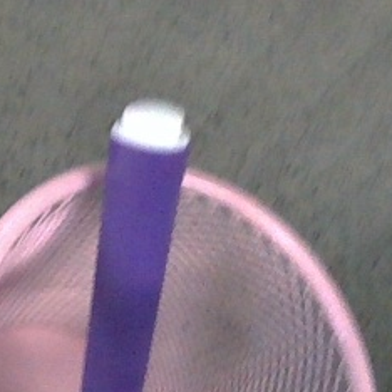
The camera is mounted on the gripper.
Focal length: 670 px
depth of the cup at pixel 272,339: 6 in
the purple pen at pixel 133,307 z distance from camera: 5 in
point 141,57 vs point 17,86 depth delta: 2 in
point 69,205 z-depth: 5 in
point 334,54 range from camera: 16 in
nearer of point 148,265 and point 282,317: point 148,265
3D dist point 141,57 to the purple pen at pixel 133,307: 8 in
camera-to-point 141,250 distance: 5 in
